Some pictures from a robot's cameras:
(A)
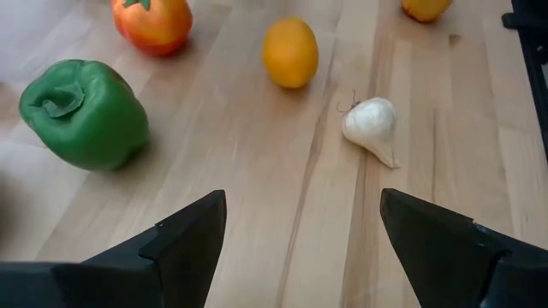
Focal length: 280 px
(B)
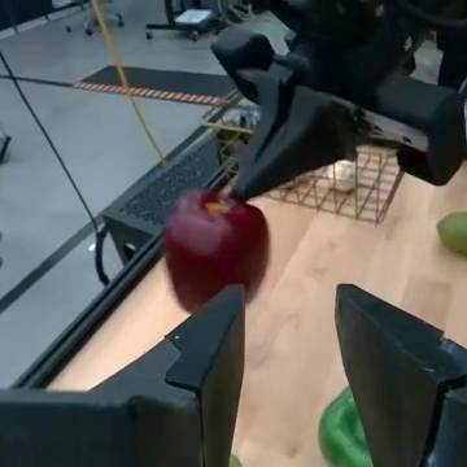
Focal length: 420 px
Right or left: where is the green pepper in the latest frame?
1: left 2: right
2
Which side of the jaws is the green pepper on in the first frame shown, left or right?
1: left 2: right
1
